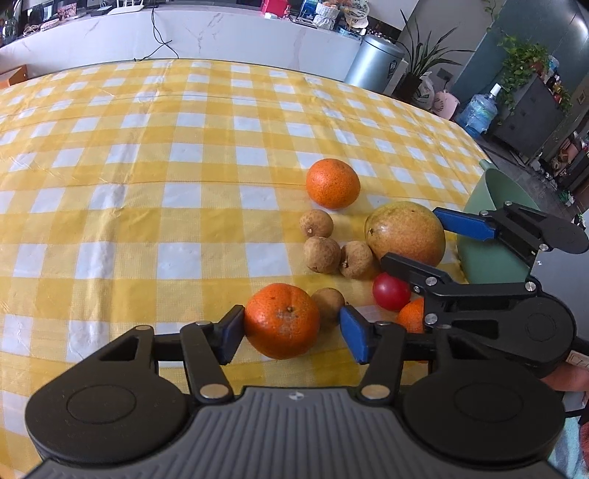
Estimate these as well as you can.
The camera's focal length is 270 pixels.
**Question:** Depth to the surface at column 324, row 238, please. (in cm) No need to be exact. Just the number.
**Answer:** 19

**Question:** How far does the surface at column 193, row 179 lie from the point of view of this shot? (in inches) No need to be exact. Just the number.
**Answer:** 9

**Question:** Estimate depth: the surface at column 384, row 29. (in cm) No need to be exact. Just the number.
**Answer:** 144

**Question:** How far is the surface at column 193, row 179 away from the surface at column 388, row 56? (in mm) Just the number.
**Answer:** 1514

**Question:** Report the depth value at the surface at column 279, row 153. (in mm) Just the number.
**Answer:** 267

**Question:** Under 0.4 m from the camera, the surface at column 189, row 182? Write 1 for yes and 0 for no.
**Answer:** 1

